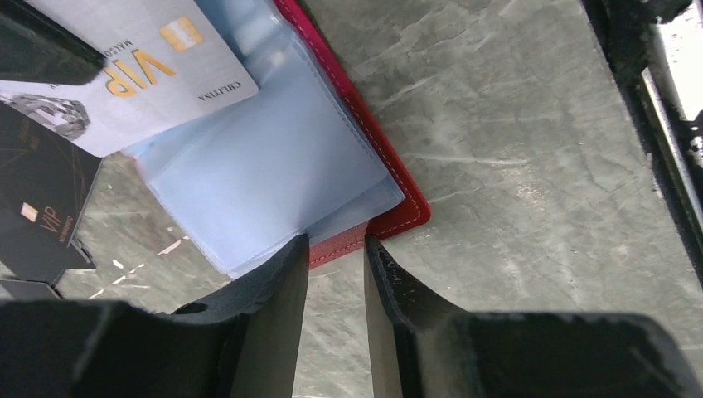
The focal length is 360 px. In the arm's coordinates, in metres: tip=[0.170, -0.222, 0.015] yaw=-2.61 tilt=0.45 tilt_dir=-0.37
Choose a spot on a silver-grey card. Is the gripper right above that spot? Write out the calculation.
Silver-grey card: at (158, 75)
Where the gripper would land: (337, 239)
Offset right in the picture ≈ -0.058 m
Offset up in the picture ≈ 0.067 m
Picture right, in the arm's axes = (cos(yaw), sin(yaw)) = (cos(-2.61), sin(-2.61)) = (-0.862, -0.507)
Picture up, in the arm's axes = (-sin(yaw), cos(yaw)) = (0.507, -0.862)
Move = offset right × picture right + offset up × picture up = -0.058 × (-0.862, -0.507) + 0.067 × (0.507, -0.862) = (0.084, -0.028) m
New position = tip + move = (0.170, -0.222) + (0.084, -0.028) = (0.254, -0.250) m
Length of the move = √(0.084² + (-0.028)²) = 0.089 m
Lined up (within 0.02 m)? 0.089 ≥ 0.02, so no
